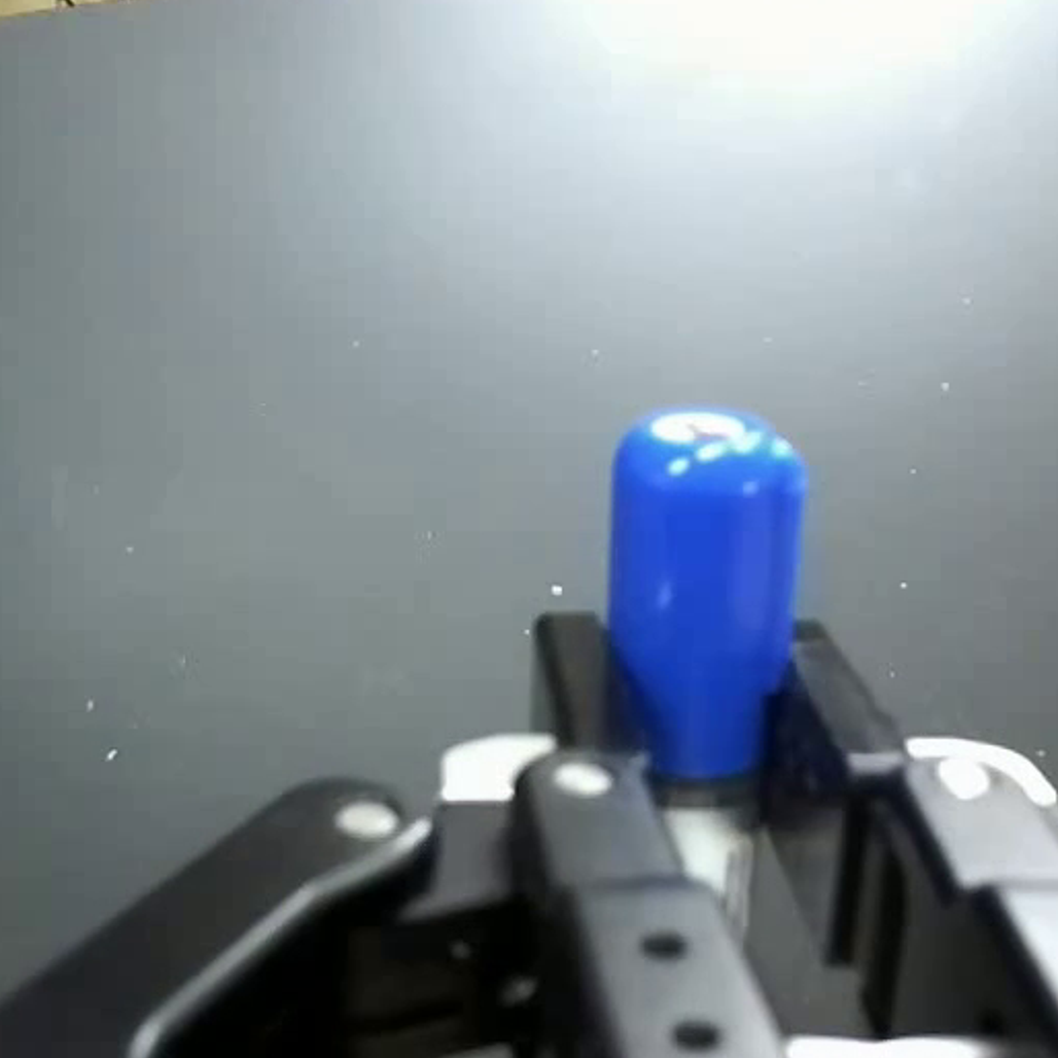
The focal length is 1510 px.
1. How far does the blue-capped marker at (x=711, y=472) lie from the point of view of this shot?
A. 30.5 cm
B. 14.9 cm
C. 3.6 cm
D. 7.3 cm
B
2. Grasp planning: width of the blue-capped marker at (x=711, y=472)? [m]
0.019 m
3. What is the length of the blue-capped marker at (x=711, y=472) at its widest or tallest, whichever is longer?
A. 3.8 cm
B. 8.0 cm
A
